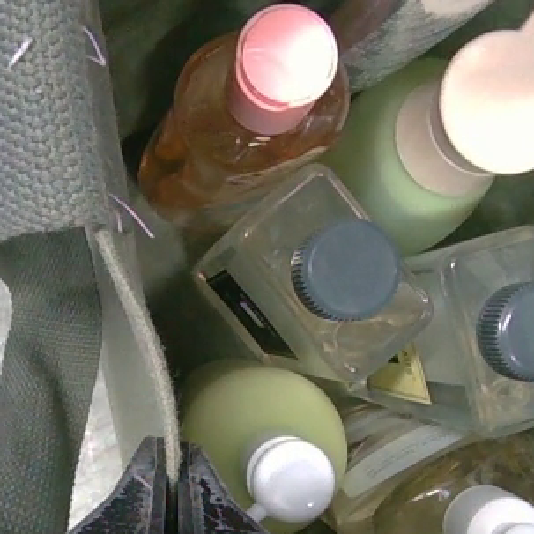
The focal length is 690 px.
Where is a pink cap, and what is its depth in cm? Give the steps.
Pixel: (286, 59)
Endpoints: (273, 135), (296, 6)
Size in pixels = sqrt((296 - 273)^2 + (135 - 6)^2) = 131 px
Physical size: about 3.8 cm
Depth = focal length * physical size / size in pixels = 690 * 3.8 / 131 = 20.0 cm
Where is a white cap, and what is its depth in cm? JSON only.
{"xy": [490, 526], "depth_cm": 23.3}
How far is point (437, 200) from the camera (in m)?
0.27
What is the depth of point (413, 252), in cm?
30.5
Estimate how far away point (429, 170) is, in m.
0.26
